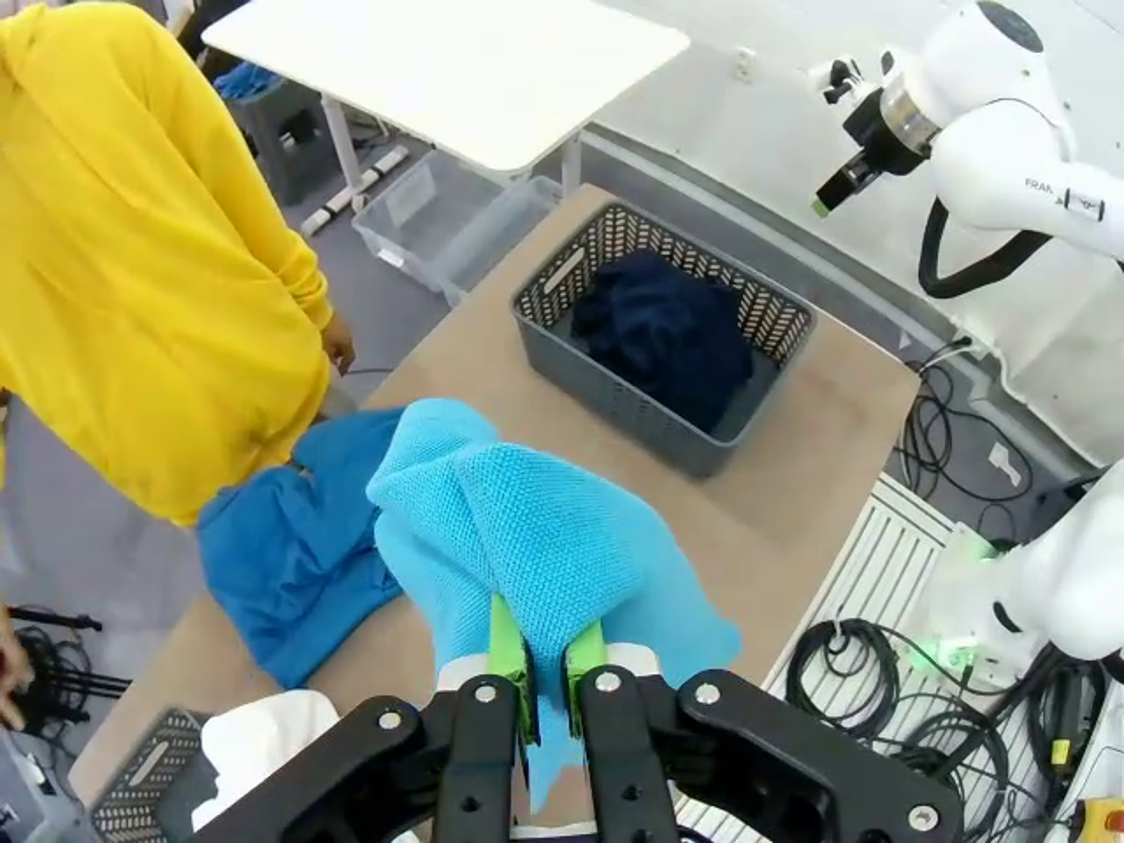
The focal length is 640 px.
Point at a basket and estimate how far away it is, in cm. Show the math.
Position in the image: (775, 320)
Endpoints: (548, 261), (766, 401)
Span in pixels = sqrt((766 - 548)^2 + (401 - 261)^2) = 259 px
True span: about 32.8 cm
Distance = focal length * true span / span in pixels = 640 * 32.8 / 259 = 81.1 cm
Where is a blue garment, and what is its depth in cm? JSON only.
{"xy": [657, 324], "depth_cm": 68.7}
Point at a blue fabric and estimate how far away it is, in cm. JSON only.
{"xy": [294, 569], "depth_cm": 66.5}
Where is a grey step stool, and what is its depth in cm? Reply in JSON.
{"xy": [283, 122], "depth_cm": 187.8}
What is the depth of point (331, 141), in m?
2.116
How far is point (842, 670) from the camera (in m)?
0.773
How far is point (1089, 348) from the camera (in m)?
1.311
